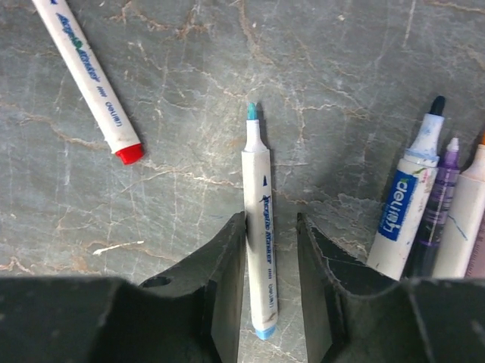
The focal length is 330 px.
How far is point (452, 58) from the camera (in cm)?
12.7
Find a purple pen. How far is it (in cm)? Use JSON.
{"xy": [418, 268], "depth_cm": 14.0}
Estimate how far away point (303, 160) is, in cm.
14.7
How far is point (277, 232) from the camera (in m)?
0.157
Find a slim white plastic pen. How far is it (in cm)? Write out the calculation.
Location: (64, 29)
Endpoints: (77, 84), (102, 71)
Size in pixels = sqrt((102 - 77)^2 + (84 - 71)^2) = 28 px
Physical size: about 1.2 cm
Depth = focal length * physical size / size in pixels = 330 * 1.2 / 28 = 14.1 cm
